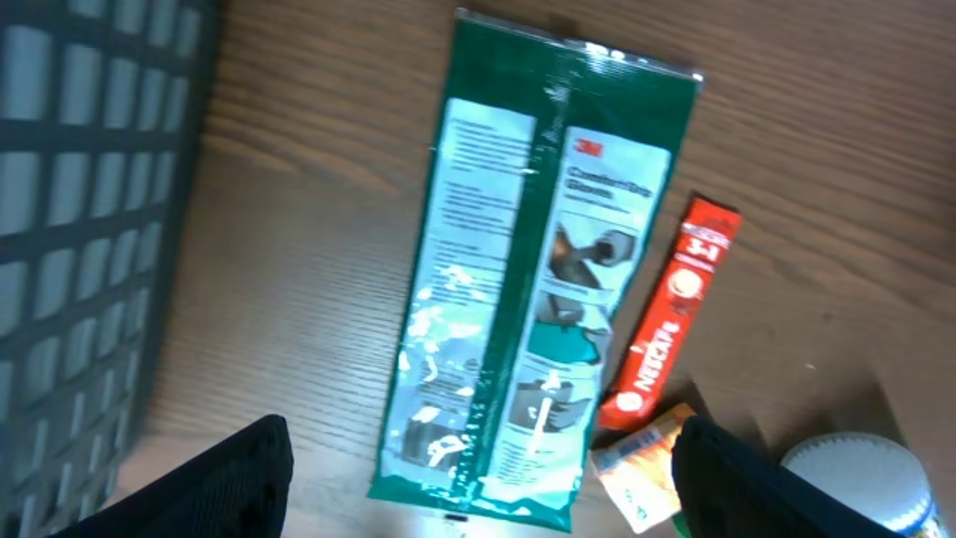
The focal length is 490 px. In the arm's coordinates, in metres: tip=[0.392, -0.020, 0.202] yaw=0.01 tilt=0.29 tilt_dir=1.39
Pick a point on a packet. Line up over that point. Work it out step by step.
Packet: pixel (565, 111)
Going straight down, the gripper lands at: (461, 269)
Error right in the picture ≈ 0.057 m
Error up in the picture ≈ 0.091 m
Picture right, in the arm's axes = (cos(yaw), sin(yaw)) = (cos(0.01), sin(0.01)) = (1.000, 0.010)
Picture up, in the arm's axes = (-sin(yaw), cos(yaw)) = (-0.010, 1.000)
Move = error right · picture right + error up · picture up = 0.057 · (1.000, 0.010) + 0.091 · (-0.010, 1.000) = (0.056, 0.092) m
Goal = tip + move = (0.392, -0.020) + (0.056, 0.092) = (0.448, 0.072) m
Length of the move = √(0.056² + 0.092²) = 0.108 m
Lined up before the move (within 0.02 m)? 0.108 ≥ 0.02, so no
